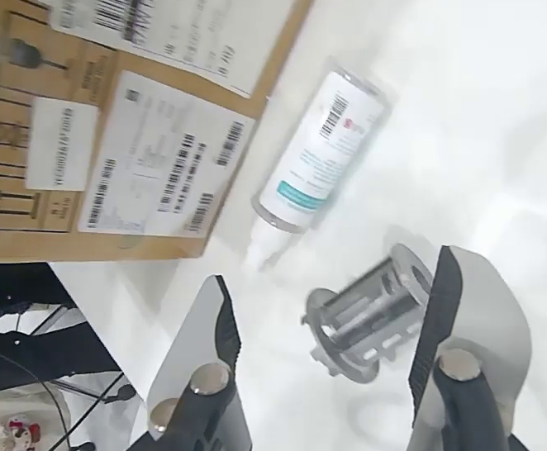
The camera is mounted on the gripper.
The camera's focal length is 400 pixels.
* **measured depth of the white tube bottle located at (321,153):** 23.4 centimetres
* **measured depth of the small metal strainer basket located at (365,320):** 20.0 centimetres
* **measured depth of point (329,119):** 22.7 centimetres
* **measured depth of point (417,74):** 21.7 centimetres
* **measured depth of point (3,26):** 19.0 centimetres
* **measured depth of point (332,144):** 23.1 centimetres
